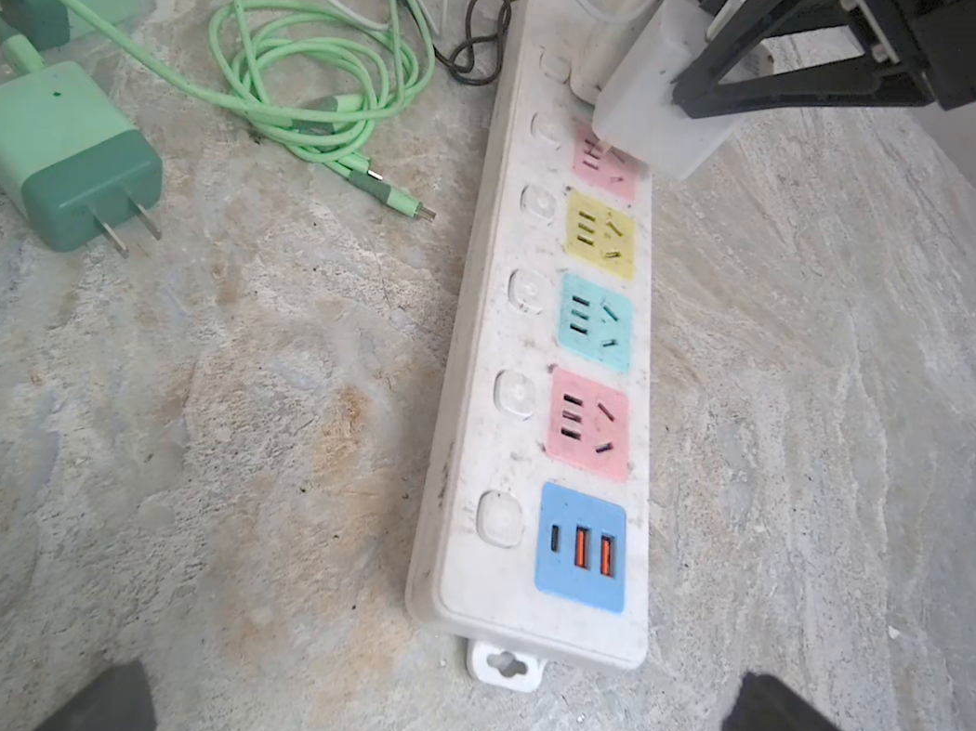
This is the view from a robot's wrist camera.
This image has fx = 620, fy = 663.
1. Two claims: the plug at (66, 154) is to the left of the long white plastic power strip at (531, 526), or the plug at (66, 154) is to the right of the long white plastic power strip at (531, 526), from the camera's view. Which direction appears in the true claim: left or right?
Left
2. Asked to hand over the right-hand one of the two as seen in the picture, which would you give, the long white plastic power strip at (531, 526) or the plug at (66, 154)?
The long white plastic power strip
